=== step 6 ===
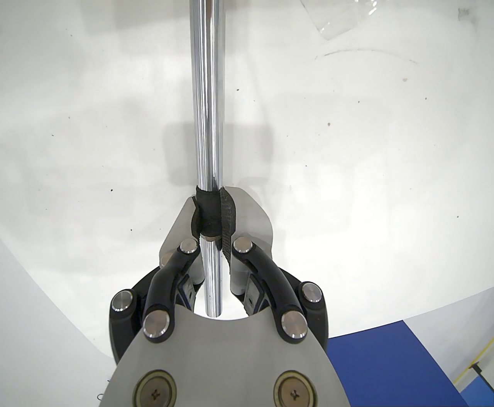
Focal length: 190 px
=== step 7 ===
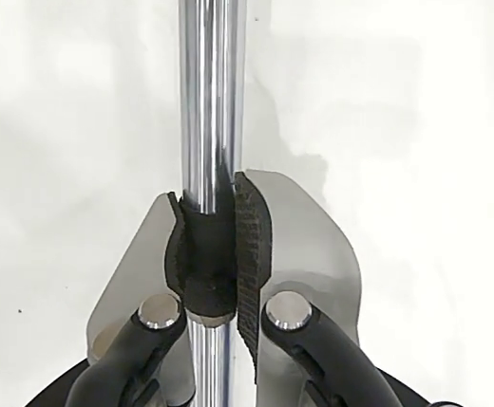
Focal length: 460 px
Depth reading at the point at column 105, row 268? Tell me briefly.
Roughly 167 millimetres from the viewpoint.
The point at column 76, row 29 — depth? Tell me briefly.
139 millimetres.
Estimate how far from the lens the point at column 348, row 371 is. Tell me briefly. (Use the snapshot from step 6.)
The camera is 386 millimetres from the point at column 348, row 371.
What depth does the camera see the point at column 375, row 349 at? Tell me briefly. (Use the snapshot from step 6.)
About 407 millimetres from the camera.
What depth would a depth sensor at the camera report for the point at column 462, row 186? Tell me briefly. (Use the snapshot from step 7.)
Around 153 millimetres.
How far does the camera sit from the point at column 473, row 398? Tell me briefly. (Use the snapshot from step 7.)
Close to 185 millimetres.
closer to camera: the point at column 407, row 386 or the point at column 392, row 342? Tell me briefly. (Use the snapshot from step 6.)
The point at column 407, row 386.
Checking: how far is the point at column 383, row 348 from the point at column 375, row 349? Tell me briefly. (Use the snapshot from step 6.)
I get 19 millimetres.
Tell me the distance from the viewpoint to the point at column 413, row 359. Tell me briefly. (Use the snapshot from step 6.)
The point at column 413, row 359 sits about 364 millimetres away.
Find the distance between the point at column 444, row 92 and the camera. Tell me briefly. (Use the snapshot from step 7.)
The camera is 142 millimetres from the point at column 444, row 92.
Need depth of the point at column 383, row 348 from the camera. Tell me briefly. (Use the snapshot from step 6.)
That's 404 millimetres.
